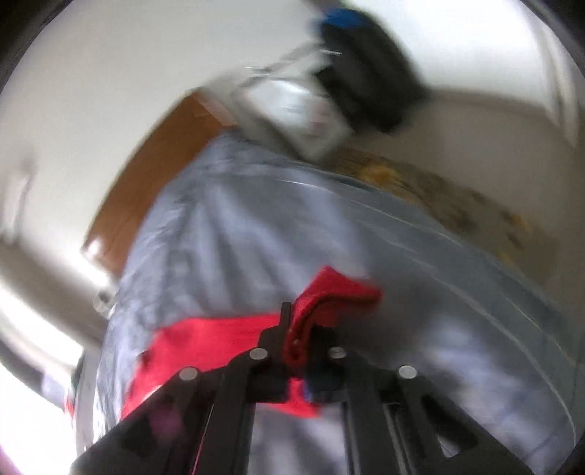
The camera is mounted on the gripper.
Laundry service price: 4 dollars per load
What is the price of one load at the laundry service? One load costs 4 dollars.
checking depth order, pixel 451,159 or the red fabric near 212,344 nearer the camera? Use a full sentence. Comparing how far pixel 451,159 and the red fabric near 212,344 are from the camera, the nearer is the red fabric near 212,344.
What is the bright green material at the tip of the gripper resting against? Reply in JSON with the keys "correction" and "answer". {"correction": "The material at the gripper's tip is red, not bright green.", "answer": "It is seen against grey-blue fabric."}
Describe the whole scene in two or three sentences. The view is tilted and blurry, showing a large stretch of grey-blue fabric with some red material lying on it. A dark gripper reaches in from the bottom, with a red piece at its tip. A pale surface and a dark object appear toward the top, and bright light washes out the left side.
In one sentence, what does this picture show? It shows a dark gripper with red material at its tip, over a large grey-blue fabric surface.
